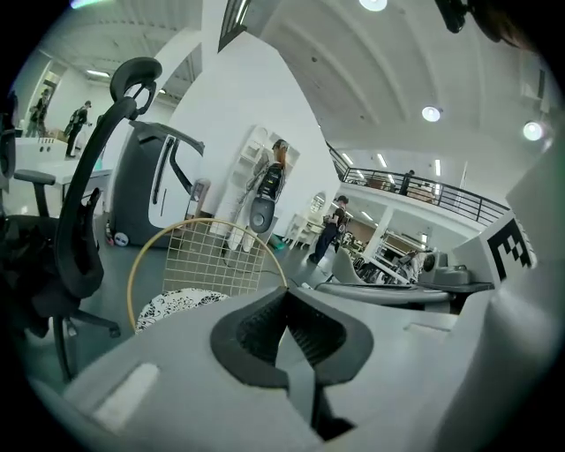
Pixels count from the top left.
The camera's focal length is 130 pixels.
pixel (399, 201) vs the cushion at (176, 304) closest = the cushion at (176, 304)
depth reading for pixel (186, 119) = 142 cm
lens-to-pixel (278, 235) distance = 298 cm
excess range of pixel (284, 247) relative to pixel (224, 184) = 61 cm
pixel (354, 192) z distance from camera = 474 cm
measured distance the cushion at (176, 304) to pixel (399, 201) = 531 cm
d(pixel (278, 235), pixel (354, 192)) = 365 cm
